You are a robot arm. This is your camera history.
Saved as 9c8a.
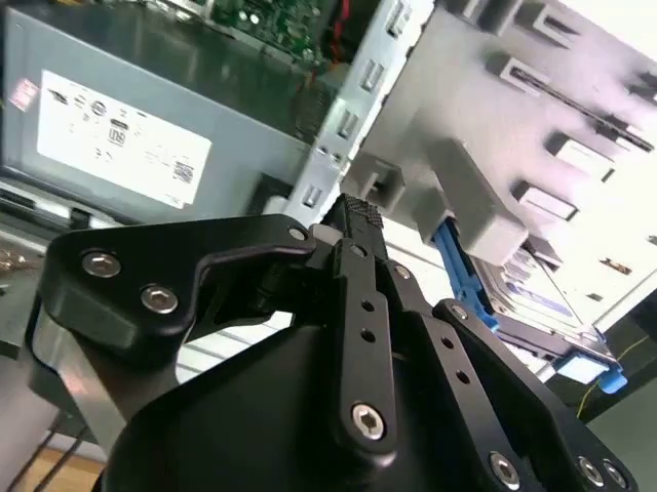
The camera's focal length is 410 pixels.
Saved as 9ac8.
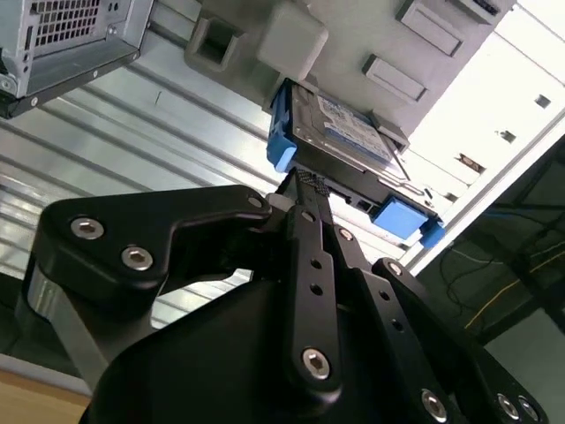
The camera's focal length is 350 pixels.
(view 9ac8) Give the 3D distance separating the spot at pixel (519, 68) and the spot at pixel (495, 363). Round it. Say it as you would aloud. Thirty-two centimetres.
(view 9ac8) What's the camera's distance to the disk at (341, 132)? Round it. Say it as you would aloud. Twenty-three centimetres.
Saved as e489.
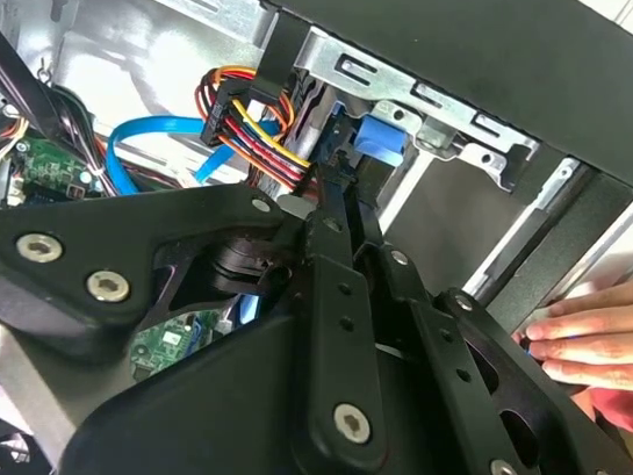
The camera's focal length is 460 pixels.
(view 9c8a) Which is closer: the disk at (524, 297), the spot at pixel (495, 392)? The spot at pixel (495, 392).
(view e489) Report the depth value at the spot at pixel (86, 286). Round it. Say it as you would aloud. Seven centimetres.
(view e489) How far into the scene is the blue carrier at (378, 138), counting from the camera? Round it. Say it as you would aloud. Fifteen centimetres.
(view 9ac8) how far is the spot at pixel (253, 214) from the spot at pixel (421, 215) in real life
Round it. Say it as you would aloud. Thirteen centimetres.
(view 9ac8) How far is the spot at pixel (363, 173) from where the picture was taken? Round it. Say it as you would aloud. Nineteen centimetres.
